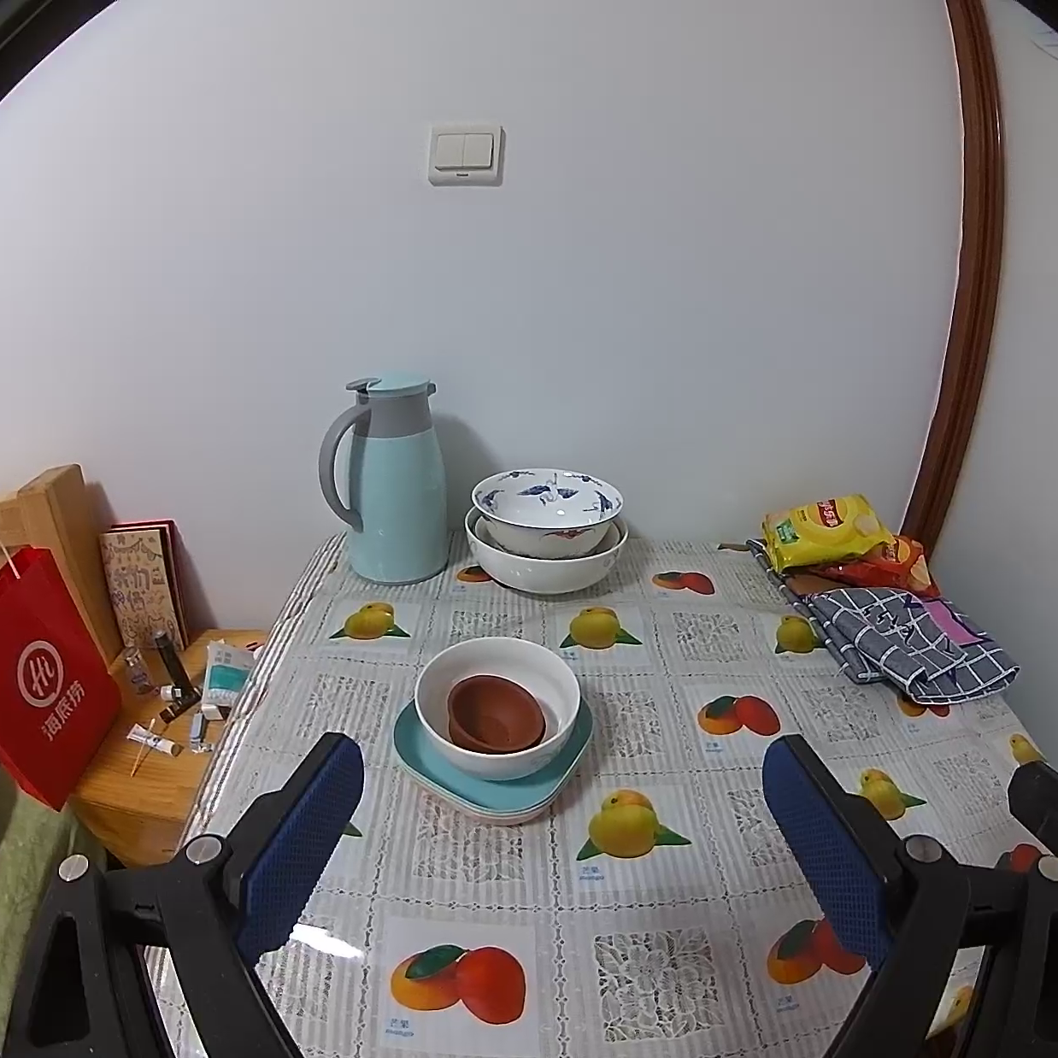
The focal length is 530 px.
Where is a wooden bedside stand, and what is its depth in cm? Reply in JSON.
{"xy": [144, 769], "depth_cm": 49.7}
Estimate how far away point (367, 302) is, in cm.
54.9
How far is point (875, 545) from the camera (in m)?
0.623
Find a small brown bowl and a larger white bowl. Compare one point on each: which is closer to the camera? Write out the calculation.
Small brown bowl: pixel (495, 711), depth ≈ 38.6 cm
Larger white bowl: pixel (546, 567), depth ≈ 55.4 cm
Comparison: 38.6 < 55.4
Closer to the camera: small brown bowl
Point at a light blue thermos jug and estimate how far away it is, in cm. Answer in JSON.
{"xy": [393, 487], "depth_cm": 54.8}
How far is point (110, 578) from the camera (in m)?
0.631
